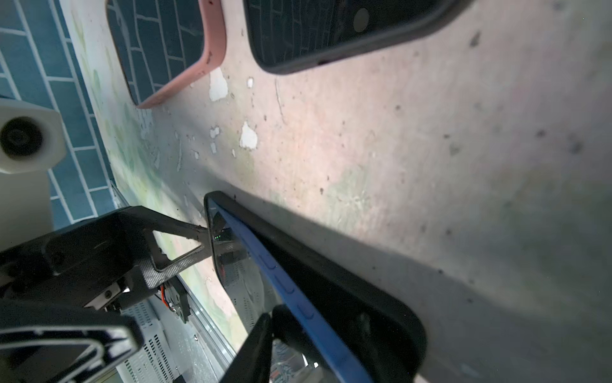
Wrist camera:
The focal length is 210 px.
Prompt: Measure the spot at column 450, row 363 to the spot at column 561, row 216, straight line. Give it in millimeters. Roughly is fine.
Response: 57 mm

Prompt: Judging from the image, how far is the spot at column 401, row 132 from the spot at column 388, row 279? Give it in millimeters. Roughly is fine.
Response: 50 mm

Prompt: Order the spot at column 561, row 216 and the spot at column 388, row 279 by distance to the camera: which is closest?
Response: the spot at column 561, row 216

Prompt: Could you estimate how far the spot at column 401, row 132 is from the camera? Give it in millimeters. Roughly is fine.
Response: 65 mm

Prompt: Can you tell how far the spot at column 450, row 363 is from the camera? Give it in millimeters. Roughly is fine.
Response: 75 mm

Prompt: What distance separates the spot at column 76, row 41 from the camera? Give it in millimeters. Roughly is fine.
Response: 338 mm

Prompt: depth of the spot at column 53, row 39
Give it in millimeters. Roughly is fine.
Response: 393 mm

